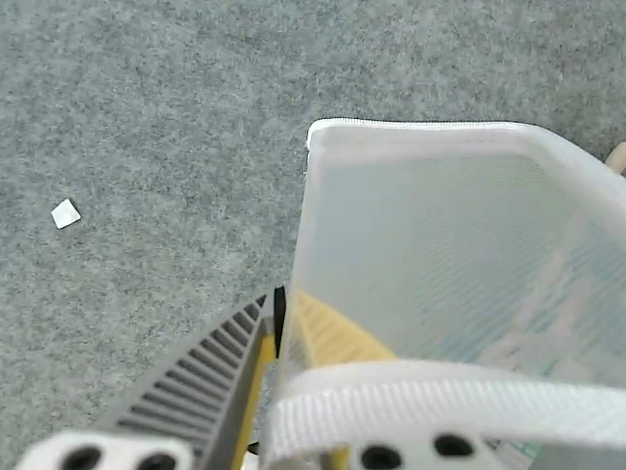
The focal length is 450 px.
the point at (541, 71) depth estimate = 10.3 in
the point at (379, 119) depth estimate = 10.0 in
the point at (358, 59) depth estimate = 9.9 in
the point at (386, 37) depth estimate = 9.9 in
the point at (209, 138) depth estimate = 10.0 in
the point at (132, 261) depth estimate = 10.2 in
